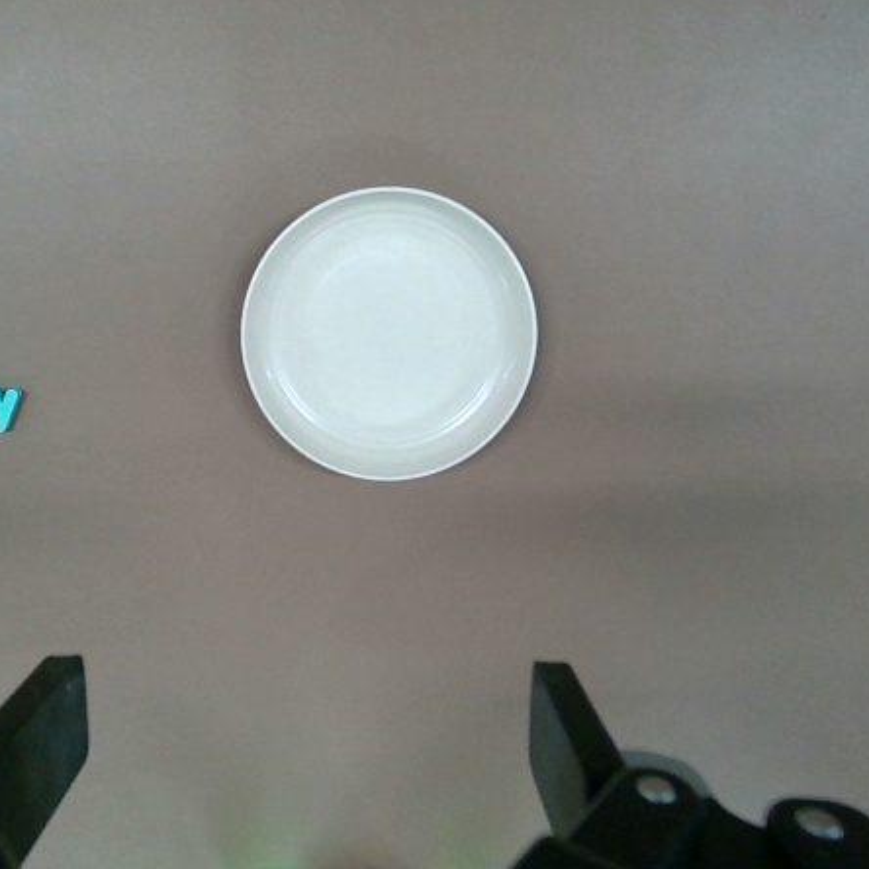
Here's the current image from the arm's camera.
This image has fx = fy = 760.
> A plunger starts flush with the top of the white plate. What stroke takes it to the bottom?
20 mm
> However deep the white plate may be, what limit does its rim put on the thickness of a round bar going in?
188 mm
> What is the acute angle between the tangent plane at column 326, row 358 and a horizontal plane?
3°
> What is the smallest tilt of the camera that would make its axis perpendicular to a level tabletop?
17°
